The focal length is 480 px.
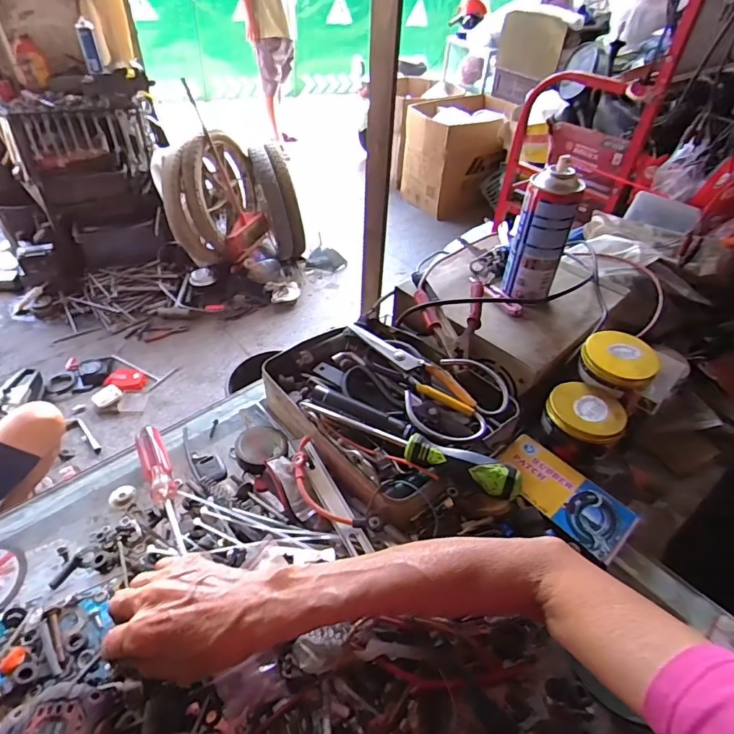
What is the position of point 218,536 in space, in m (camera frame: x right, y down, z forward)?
(-0.142, 0.162, 0.460)

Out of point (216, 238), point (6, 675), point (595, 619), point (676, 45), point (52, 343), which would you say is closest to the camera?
point (595, 619)

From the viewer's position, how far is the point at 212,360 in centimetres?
216.3

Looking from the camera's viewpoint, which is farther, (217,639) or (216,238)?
(216,238)

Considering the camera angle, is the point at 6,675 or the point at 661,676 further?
the point at 6,675

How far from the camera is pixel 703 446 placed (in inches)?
29.45

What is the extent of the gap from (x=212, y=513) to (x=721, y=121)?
3.868 ft

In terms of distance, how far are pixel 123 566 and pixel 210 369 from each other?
5.713 feet

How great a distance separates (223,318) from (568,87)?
175.3cm

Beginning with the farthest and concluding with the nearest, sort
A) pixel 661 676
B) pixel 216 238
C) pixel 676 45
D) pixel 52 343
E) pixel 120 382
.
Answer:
pixel 216 238 > pixel 52 343 > pixel 120 382 > pixel 676 45 > pixel 661 676

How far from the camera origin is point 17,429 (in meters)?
1.26

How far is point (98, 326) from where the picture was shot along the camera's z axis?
225.9cm

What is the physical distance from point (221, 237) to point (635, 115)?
6.270 ft

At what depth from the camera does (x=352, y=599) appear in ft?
1.11

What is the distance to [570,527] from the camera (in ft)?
1.58

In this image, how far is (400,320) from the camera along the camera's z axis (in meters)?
0.67

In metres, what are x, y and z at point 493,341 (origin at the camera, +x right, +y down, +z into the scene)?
(0.161, -0.033, 0.612)

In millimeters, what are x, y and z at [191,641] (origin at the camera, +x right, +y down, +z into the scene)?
(-117, 183, 320)

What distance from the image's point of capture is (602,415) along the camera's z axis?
0.54m

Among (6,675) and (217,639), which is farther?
(6,675)

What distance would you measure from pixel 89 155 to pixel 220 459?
227.2cm

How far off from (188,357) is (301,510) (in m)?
1.87

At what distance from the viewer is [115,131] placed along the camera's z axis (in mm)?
2223
